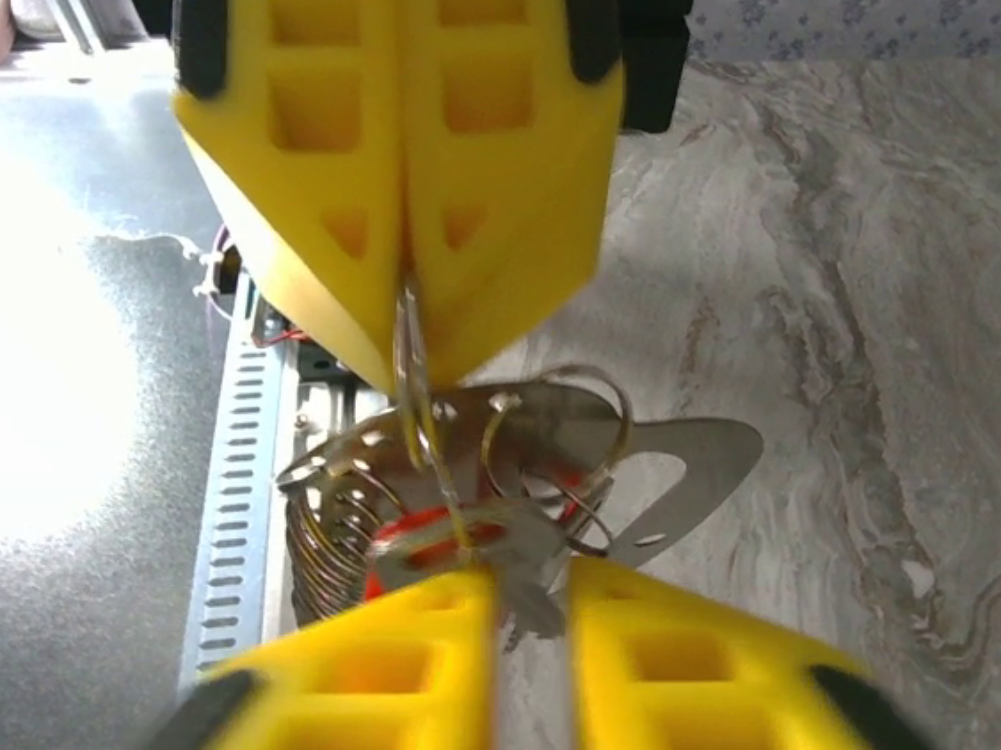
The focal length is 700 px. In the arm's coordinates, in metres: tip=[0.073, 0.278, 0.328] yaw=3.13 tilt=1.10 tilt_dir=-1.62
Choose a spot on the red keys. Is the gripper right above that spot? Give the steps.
Red keys: pixel (420, 530)
Spot straight below the gripper: below the image
Offset right in the image ≈ -0.015 m
Offset up in the image ≈ 0.006 m
Image right, in the arm's axes = (cos(yaw), sin(yaw)) = (cos(3.13), sin(3.13)) = (-1.000, 0.012)
Image up, in the arm's axes = (-sin(yaw), cos(yaw)) = (-0.012, -1.000)
Move = offset right × image right + offset up × image up = -0.015 × (-1.000, 0.012) + 0.006 × (-0.012, -1.000) = (0.015, -0.006) m
Goal = tip + move = (0.073, 0.278) + (0.015, -0.006) = (0.088, 0.272) m
Length of the move = √(0.015² + (-0.006)²) = 0.016 m
Lined up (within 0.02 m)? 0.016 < 0.02, so yes
